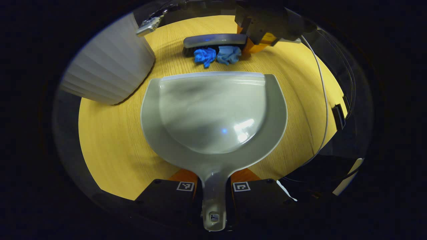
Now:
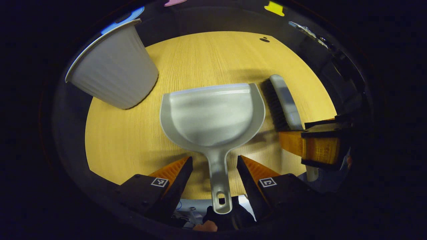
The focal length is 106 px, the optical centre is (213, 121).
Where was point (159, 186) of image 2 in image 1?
on the gripper
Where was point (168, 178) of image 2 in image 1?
on the gripper
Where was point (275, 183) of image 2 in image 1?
on the gripper
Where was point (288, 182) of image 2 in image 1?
on the gripper
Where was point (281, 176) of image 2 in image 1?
on the gripper
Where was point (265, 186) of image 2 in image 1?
on the gripper
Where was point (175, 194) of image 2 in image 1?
on the gripper
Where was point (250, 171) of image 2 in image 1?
on the gripper
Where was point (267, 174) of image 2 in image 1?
on the gripper
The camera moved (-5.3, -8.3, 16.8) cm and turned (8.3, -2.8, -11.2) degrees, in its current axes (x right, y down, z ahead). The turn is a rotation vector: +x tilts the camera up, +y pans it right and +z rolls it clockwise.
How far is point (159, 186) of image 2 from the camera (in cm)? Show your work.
Match in image 1: it moves with the camera, so can't triangulate
Depth by eye ≈ 6.3 cm
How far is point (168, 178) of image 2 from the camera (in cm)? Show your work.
Match in image 1: it moves with the camera, so can't triangulate
Depth by eye ≈ 8.3 cm
